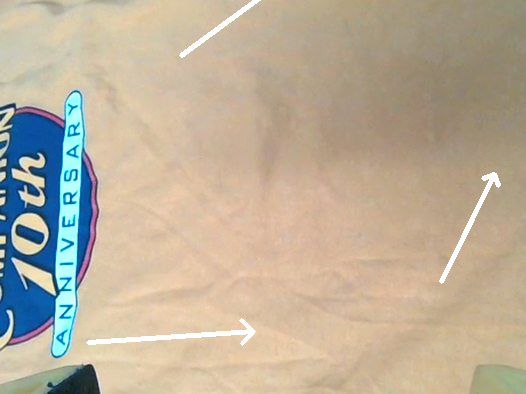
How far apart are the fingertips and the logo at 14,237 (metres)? 0.275
